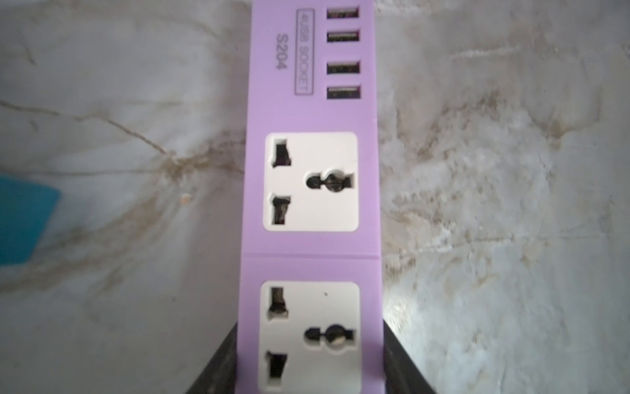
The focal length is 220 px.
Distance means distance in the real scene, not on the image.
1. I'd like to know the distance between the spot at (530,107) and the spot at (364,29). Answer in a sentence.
The spot at (364,29) lies at a distance from the spot at (530,107) of about 160 mm.
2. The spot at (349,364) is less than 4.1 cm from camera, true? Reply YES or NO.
NO
